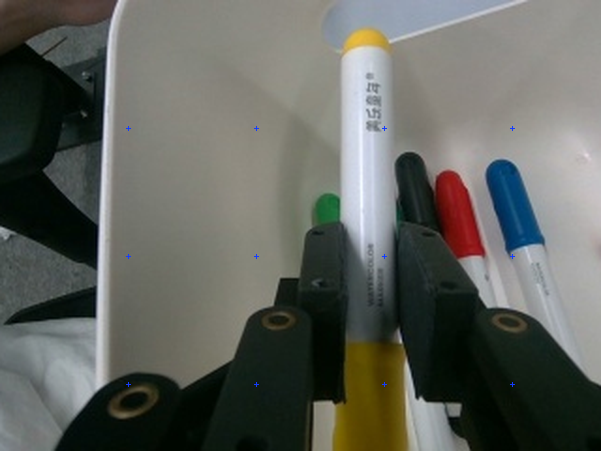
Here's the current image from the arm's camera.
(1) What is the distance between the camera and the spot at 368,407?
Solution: Looks like 8.5 centimeters.
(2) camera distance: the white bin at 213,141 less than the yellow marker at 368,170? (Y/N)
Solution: N
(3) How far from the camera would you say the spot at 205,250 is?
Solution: Approximately 11.3 centimeters.
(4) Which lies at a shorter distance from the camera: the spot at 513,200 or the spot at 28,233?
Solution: Closer: the spot at 513,200
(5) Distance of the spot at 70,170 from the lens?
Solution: That's 121.6 centimeters.
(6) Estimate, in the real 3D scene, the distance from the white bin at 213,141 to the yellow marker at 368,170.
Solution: About 5.4 centimeters apart.
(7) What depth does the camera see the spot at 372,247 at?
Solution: Around 9.8 centimeters.
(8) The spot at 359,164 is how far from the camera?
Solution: Maybe 10.4 centimeters.
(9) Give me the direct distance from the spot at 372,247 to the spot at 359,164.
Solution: Roughly 2.2 centimeters in a straight line.
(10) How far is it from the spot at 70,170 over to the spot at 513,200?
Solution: Somewhere around 128.9 centimeters.
